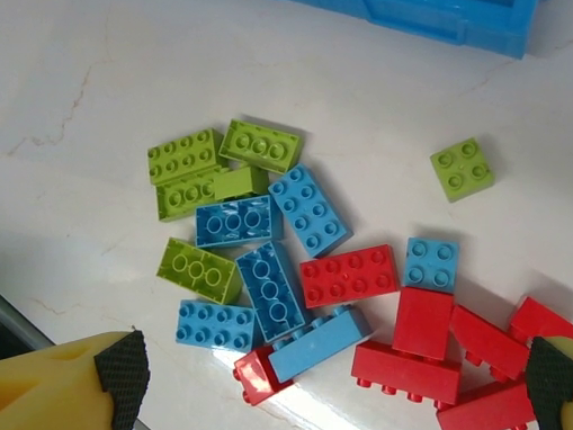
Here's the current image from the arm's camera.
The real-world width of the light blue brick located at 431,259 is close to 3.2 centimetres.
The estimated width of the bluish brick located at 319,227 is 3.1 centimetres.
From the image, the width of the green brick located at 462,169 is estimated at 3.1 centimetres.
In the real world, the longest dimension of the bluish brick located at 319,227 is about 6.6 centimetres.
The distance from the camera to the light blue brick located at 431,259 is 28.2 centimetres.
